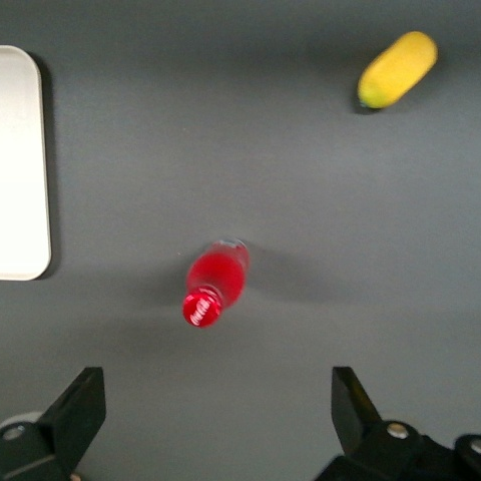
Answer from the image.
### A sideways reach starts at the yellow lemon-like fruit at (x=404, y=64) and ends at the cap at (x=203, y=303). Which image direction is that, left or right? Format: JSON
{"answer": "left"}

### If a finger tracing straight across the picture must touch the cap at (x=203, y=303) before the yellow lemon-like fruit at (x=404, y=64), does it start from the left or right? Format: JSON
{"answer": "left"}

